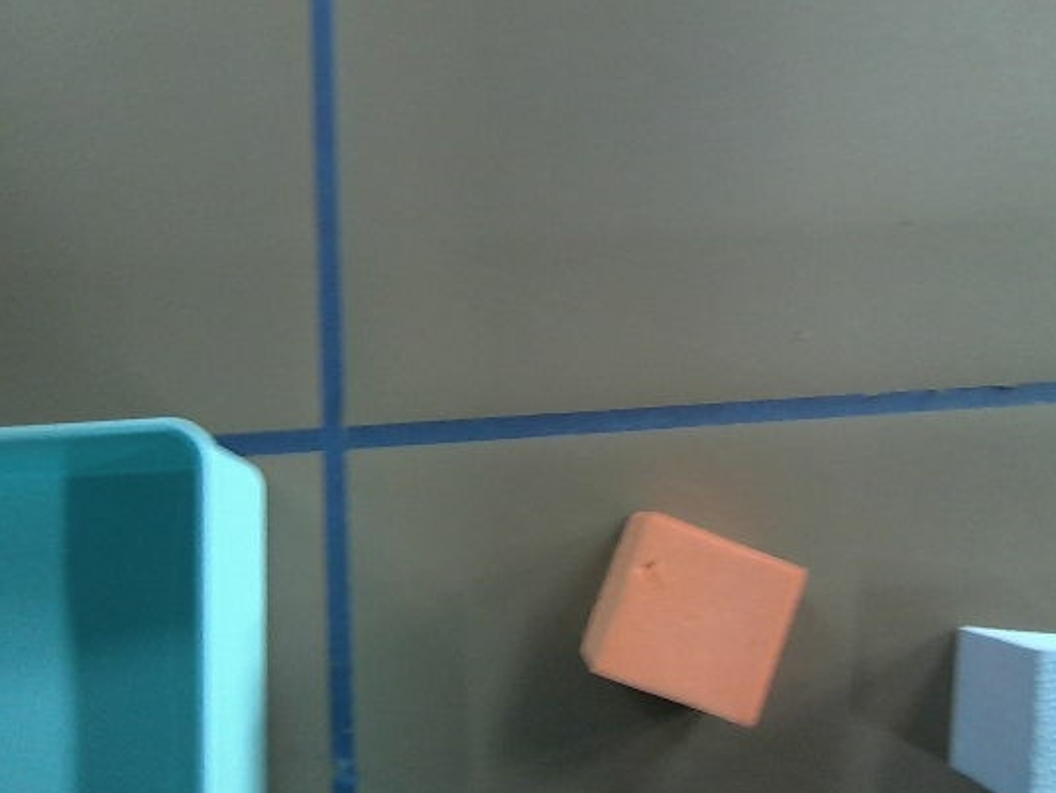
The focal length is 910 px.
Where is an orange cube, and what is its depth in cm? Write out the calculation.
Pixel: (695, 616)
Opposite edges: (664, 697), (720, 537)
Apparent size = √((720 − 664)² + (697 − 537)²) = 170 px
Actual size ≈ 6.1 cm
Distance = focal length × actual size / apparent size = 910 × 6.1 / 170 = 32.7 cm
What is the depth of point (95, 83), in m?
0.398
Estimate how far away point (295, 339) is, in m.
0.393
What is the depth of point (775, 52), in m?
0.422
